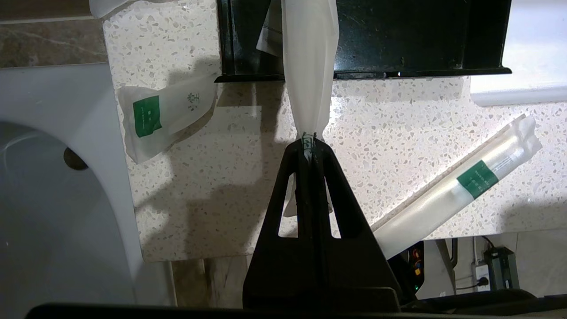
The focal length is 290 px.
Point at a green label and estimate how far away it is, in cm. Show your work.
Pixel: (477, 180)
Edge pixels: (466, 188), (490, 170)
Size in pixels = sqrt((490 - 466)**2 + (188 - 170)**2) = 30 px
Physical size ~ 2.8 cm
Distance = focal length * physical size / size in pixels = 290 * 2.8 / 30 = 27.1 cm
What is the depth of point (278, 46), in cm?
23.1
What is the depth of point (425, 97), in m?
0.260
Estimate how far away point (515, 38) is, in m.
0.250
